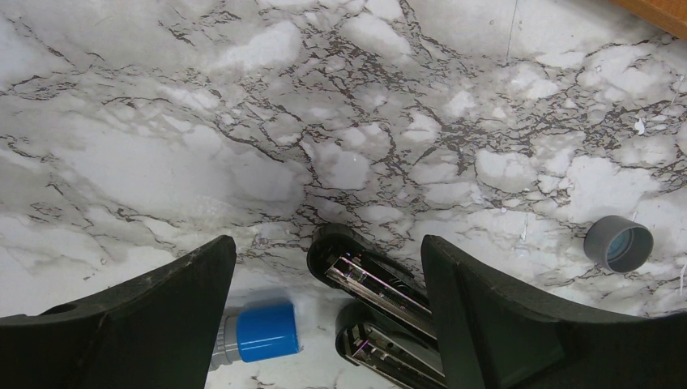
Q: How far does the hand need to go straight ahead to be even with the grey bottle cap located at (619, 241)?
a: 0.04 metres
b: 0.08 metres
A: a
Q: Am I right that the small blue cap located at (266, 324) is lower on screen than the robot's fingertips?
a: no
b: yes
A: b
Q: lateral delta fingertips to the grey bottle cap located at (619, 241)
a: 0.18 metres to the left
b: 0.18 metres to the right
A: b
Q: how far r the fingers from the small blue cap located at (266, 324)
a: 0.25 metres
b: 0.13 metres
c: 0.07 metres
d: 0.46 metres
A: c
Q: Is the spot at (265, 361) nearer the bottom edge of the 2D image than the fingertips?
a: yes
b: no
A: a
